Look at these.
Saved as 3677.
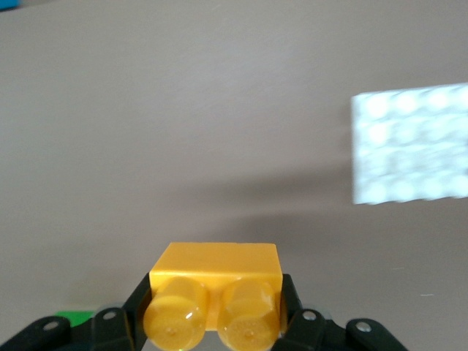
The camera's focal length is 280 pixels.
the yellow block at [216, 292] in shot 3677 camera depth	137 mm
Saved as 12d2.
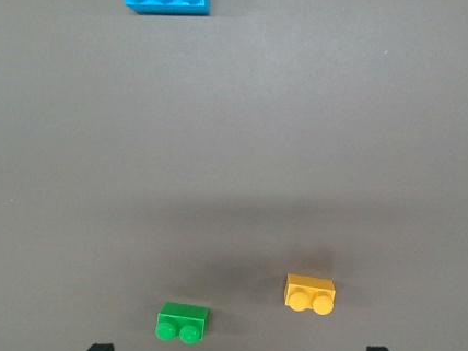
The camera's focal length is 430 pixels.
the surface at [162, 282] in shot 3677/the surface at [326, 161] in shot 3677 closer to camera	The surface at [162, 282] in shot 3677
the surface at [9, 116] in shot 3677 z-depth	346 mm
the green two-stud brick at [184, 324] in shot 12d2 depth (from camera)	558 mm
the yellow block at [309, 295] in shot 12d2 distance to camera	542 mm
